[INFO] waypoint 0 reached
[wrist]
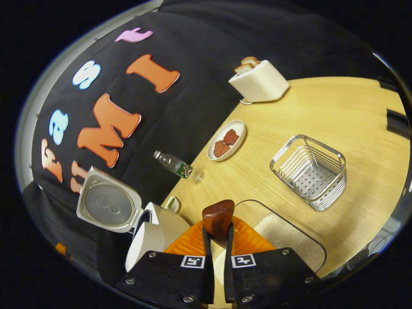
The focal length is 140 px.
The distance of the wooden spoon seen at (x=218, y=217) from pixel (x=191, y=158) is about 701mm.
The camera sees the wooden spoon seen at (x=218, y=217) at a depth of 95mm.
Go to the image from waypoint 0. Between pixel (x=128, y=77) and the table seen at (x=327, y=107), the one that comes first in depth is the table seen at (x=327, y=107).
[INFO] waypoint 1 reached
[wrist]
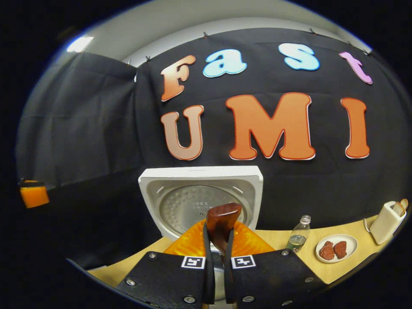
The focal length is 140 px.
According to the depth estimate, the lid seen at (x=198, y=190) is 230mm from the camera.
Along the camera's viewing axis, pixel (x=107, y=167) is 596mm out.
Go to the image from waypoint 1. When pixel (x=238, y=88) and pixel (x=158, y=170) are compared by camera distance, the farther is pixel (x=238, y=88).
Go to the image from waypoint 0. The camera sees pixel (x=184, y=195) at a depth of 619mm.
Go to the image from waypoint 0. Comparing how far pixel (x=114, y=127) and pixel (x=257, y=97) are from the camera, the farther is pixel (x=114, y=127).
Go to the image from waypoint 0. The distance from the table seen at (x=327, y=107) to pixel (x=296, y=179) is 244mm.
